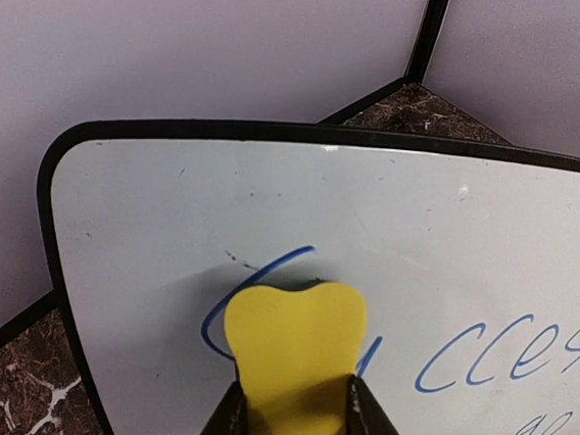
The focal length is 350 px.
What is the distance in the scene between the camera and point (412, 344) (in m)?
0.122

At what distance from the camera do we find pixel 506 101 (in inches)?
22.75

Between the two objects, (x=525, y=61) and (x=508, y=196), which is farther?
(x=525, y=61)

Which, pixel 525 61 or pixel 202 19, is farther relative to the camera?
pixel 525 61

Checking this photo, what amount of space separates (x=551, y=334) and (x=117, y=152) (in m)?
0.194

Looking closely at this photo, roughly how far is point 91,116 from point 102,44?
6.5cm

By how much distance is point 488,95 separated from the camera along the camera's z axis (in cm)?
60.2

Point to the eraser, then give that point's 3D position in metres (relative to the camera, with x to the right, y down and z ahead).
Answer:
[295,345], at (0.001, 0.033, 0.087)

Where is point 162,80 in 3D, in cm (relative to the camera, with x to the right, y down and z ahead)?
(-11.9, -12.7, 29.5)

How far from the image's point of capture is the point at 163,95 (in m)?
0.306

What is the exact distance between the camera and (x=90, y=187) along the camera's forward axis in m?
0.101

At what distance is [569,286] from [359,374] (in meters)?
0.102

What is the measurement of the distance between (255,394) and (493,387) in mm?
122

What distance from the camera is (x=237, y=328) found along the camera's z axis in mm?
88

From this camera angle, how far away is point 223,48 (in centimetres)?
32.2

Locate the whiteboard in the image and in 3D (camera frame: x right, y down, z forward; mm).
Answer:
(462, 239), at (59, 8, 111)

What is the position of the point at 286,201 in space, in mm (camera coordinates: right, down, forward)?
(-1, -5, 106)

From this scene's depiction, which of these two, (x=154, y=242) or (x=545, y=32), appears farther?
(x=545, y=32)

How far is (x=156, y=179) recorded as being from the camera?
0.336 ft
